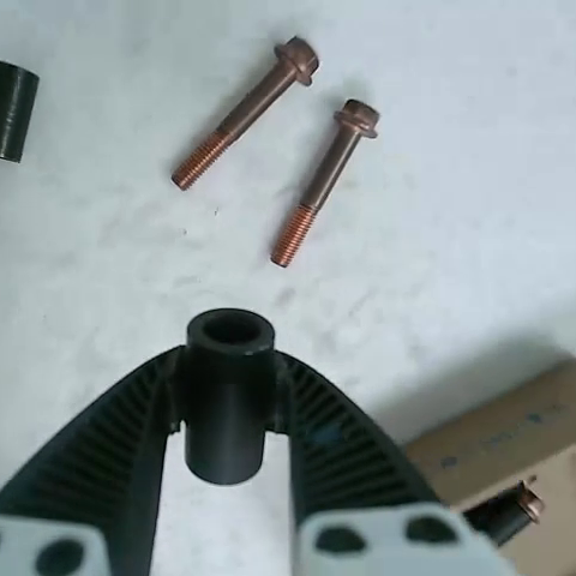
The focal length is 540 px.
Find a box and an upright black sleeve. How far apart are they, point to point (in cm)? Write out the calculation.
Box: at (517, 456), depth ≈ 24.0 cm
Upright black sleeve: at (229, 402), depth ≈ 11.9 cm
Gap across the image ≈ 13.4 cm
Depth gap = 24.0 - 11.9 = 12.1 cm
Distance = sqrt(gap across the image^2 + depth gap^2) = sqrt(13.4^2 + 12.1^2) = 18.1 cm
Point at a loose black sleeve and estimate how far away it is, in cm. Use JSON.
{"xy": [4, 109], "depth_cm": 19.6}
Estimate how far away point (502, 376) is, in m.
0.273
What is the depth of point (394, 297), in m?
0.254
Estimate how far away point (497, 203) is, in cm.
25.2
